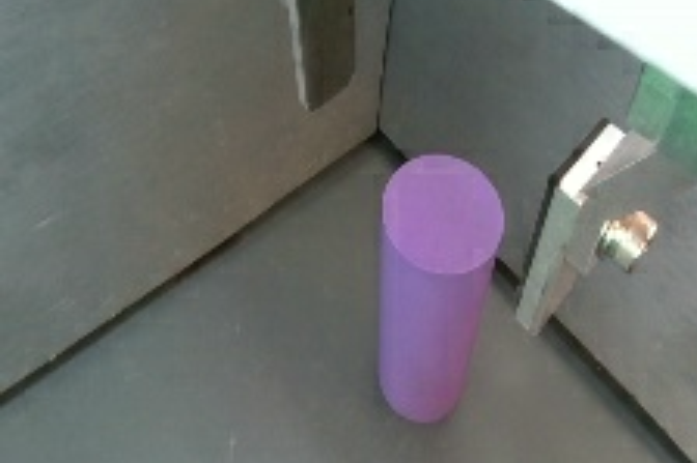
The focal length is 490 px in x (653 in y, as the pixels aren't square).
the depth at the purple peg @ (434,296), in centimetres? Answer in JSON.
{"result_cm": 19.2}
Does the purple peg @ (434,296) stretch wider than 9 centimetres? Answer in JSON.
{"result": false}
